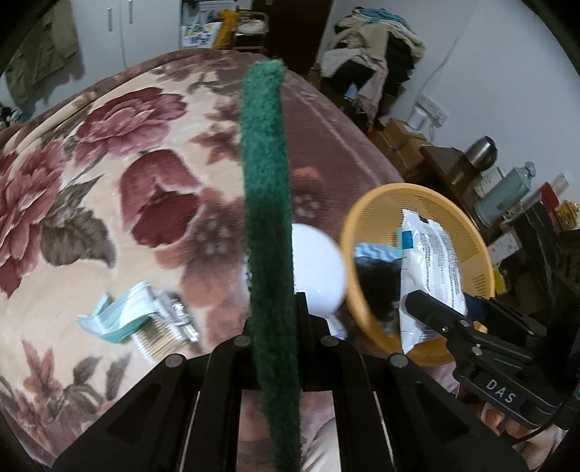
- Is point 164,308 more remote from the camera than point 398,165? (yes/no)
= no
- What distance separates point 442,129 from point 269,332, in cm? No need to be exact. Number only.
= 164
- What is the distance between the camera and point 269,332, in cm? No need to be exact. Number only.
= 5
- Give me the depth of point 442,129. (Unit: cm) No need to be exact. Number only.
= 108
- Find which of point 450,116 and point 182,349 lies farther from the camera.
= point 450,116
